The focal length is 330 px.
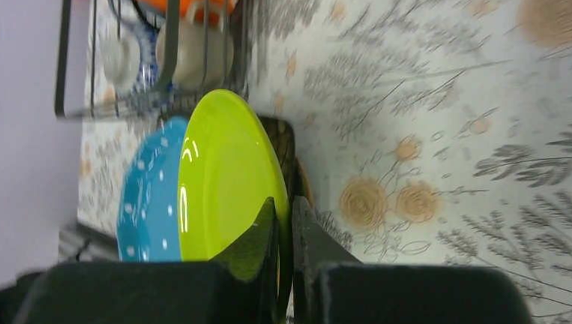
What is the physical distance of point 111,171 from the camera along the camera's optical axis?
549 millimetres

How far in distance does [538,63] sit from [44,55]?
0.827m

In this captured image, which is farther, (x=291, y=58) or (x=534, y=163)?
(x=291, y=58)

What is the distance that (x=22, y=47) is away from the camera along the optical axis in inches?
25.39

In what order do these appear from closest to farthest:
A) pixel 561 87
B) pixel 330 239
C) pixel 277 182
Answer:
pixel 330 239 → pixel 277 182 → pixel 561 87

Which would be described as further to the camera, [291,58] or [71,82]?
[71,82]

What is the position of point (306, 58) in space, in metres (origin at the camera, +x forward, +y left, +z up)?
(0.293, -0.019, 0.094)

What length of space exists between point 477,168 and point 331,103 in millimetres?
121

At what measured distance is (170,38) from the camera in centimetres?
23.1

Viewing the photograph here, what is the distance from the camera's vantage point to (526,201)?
186 mm

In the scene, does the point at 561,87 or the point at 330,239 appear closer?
the point at 330,239

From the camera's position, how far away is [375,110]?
0.814 ft

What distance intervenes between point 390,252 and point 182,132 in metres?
0.200

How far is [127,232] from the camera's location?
0.338 metres

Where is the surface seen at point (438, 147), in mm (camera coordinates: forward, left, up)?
(218, -103, 10)

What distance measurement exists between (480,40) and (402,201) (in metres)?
0.116

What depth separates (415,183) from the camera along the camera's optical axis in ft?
0.745

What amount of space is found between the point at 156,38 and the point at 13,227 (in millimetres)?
566

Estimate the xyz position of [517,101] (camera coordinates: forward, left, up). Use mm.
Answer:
(191, -138, 36)

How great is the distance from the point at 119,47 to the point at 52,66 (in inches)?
18.06

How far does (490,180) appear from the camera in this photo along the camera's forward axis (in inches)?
7.79

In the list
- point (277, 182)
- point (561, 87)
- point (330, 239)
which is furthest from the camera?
point (561, 87)

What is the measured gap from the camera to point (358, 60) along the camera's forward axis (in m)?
0.259
